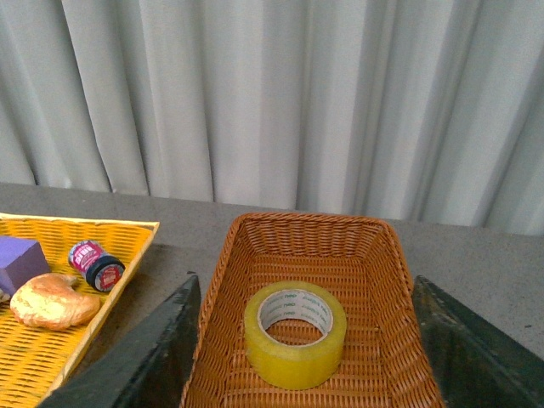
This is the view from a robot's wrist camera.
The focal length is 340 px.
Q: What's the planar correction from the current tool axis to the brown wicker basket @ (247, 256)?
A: left: 5 centimeters, down: 25 centimeters
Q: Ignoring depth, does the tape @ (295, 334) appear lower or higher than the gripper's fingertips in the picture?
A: lower
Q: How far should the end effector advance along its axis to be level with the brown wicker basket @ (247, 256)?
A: ~33 centimeters
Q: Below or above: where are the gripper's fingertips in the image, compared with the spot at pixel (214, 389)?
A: above
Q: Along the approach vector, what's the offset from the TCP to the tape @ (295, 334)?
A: ~20 centimeters
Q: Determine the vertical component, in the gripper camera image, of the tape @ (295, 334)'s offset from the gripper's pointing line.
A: down: 27 centimeters
